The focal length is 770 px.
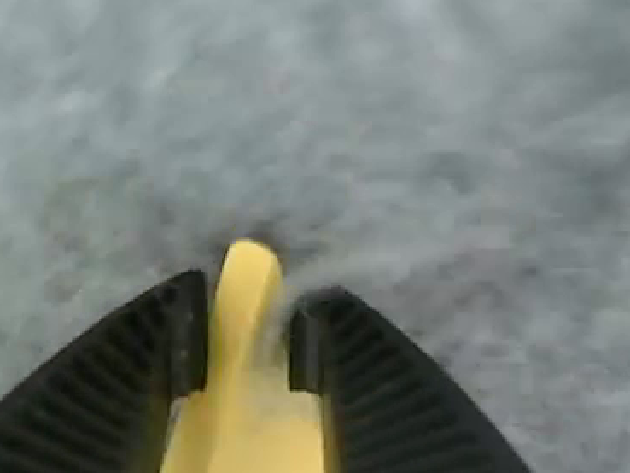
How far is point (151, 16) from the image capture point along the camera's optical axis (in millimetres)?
110

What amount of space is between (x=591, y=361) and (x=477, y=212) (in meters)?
0.043

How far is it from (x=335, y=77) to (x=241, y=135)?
17 millimetres

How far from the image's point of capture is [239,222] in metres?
0.129

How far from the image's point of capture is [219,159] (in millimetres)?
123

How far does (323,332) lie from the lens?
119 millimetres

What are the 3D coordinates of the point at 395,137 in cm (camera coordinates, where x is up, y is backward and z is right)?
(1.6, -12.5, 1.3)

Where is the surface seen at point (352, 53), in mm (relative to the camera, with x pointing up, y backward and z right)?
(28, -117, 6)

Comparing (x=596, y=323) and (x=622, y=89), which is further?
(x=596, y=323)

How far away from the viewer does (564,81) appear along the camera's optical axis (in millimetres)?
125

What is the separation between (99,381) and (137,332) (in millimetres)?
12

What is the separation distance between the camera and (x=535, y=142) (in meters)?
0.130

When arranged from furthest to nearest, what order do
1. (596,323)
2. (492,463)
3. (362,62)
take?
(596,323), (362,62), (492,463)

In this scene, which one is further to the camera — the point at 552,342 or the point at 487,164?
the point at 552,342

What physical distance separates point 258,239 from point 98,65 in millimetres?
39

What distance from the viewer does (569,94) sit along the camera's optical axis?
0.126 metres

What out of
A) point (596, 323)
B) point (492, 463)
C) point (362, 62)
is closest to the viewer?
point (492, 463)

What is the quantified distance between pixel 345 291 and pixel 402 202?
0.061ft

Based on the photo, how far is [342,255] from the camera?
0.134 meters

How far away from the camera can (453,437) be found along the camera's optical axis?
0.318 feet

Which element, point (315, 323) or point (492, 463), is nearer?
point (492, 463)

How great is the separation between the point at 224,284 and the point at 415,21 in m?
0.052

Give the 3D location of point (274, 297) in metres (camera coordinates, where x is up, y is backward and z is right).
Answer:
(-0.010, -0.130, -0.007)
